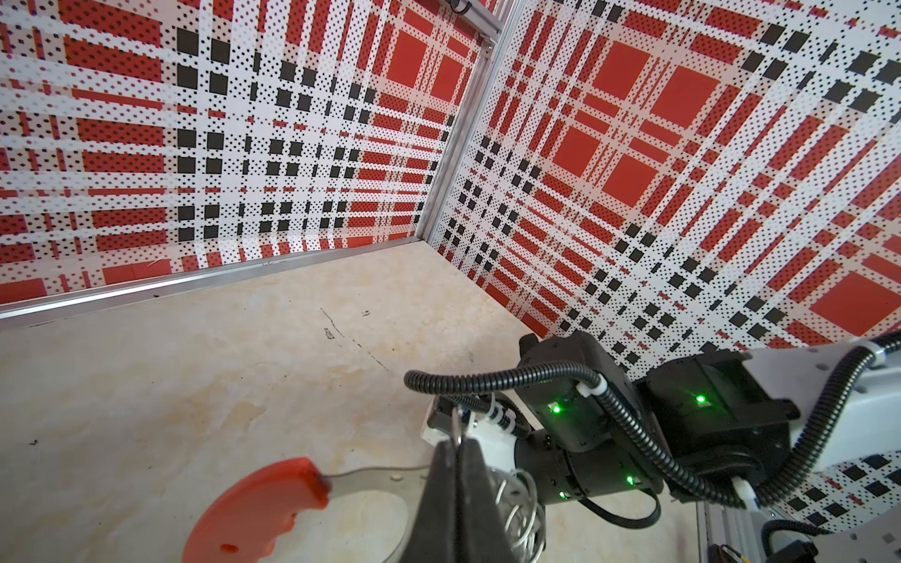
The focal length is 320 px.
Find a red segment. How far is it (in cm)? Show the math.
Position in the image: (686, 92)
Endpoints: (666, 85), (701, 107)
Size in pixels = sqrt((701 - 666)**2 + (107 - 85)**2) = 41 px
Real size ~ 6.5 cm
Distance = focal length * real size / size in pixels = 320 * 6.5 / 41 = 50.7 cm
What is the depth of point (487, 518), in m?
0.064
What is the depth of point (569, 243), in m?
0.676
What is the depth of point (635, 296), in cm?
62.9
